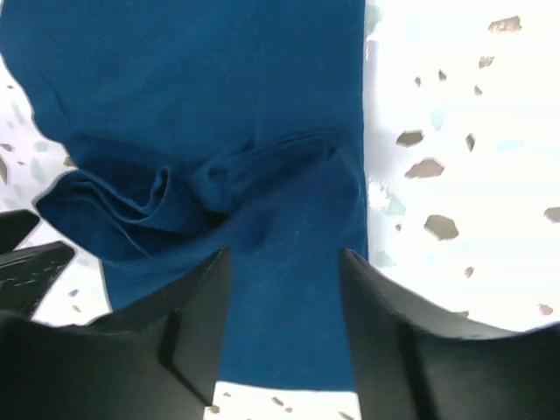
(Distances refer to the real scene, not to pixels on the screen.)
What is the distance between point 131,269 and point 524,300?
0.866 feet

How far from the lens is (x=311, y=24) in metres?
0.174

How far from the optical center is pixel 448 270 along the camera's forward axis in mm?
219

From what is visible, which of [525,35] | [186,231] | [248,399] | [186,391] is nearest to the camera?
[186,391]

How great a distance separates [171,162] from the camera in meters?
0.221

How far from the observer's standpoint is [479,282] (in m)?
0.217

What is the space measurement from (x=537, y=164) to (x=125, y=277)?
11.29 inches

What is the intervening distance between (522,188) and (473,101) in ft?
0.186

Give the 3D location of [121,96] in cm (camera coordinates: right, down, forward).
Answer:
(-10.5, -7.5, 21.6)

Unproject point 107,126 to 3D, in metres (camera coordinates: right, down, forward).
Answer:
(-0.119, -0.059, 0.226)

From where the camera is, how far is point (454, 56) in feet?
0.564

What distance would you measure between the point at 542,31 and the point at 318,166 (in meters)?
0.122

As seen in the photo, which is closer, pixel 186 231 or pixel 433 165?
pixel 433 165

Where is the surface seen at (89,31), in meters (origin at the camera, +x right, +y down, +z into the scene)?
(-0.121, -0.113, 0.209)

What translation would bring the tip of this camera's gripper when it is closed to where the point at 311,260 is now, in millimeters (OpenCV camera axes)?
(16, 10, 62)

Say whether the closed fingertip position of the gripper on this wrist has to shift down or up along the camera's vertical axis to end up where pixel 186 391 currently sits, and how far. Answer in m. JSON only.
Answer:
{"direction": "down", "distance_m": 0.030}

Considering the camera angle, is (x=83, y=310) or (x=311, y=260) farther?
(x=83, y=310)

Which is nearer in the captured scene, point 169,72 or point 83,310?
point 169,72

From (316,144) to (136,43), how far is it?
4.89 inches

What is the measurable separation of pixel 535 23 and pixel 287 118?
12.5 centimetres

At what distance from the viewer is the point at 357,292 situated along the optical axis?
122 millimetres

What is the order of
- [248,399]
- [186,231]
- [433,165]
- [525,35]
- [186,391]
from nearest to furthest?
[186,391], [525,35], [433,165], [186,231], [248,399]

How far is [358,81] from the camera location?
0.175 meters

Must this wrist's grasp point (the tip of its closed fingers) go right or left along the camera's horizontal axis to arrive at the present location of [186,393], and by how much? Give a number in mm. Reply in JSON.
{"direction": "left", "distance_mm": 26}

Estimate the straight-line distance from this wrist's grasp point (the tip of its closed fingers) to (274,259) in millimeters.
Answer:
66

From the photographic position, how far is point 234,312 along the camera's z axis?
24.9cm

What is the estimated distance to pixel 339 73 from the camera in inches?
6.95
